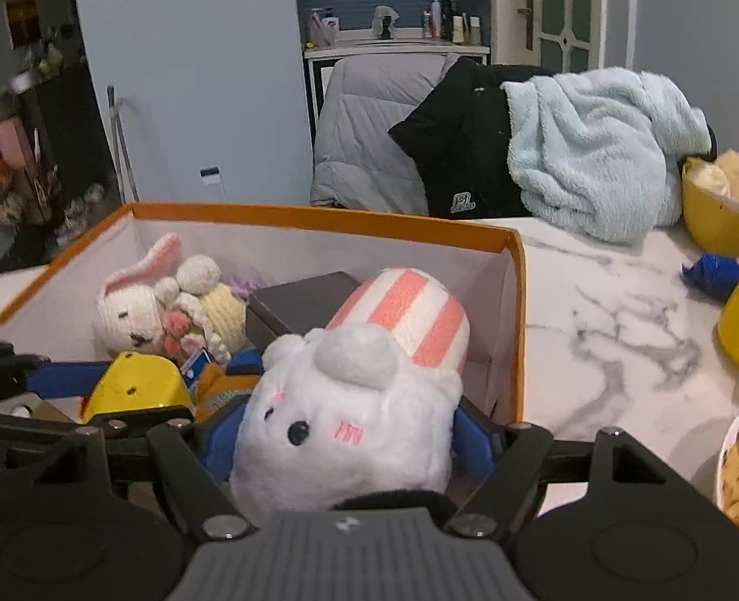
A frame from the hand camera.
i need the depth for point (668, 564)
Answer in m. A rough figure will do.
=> 0.04 meters from the camera.
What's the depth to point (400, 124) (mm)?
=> 685 millimeters.
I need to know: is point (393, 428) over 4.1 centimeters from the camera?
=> yes
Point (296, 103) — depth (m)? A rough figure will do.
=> Maybe 1.57 meters.
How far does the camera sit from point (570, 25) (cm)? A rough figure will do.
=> 108 centimeters, roughly.
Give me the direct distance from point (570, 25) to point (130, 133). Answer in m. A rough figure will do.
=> Roughly 1.75 meters.
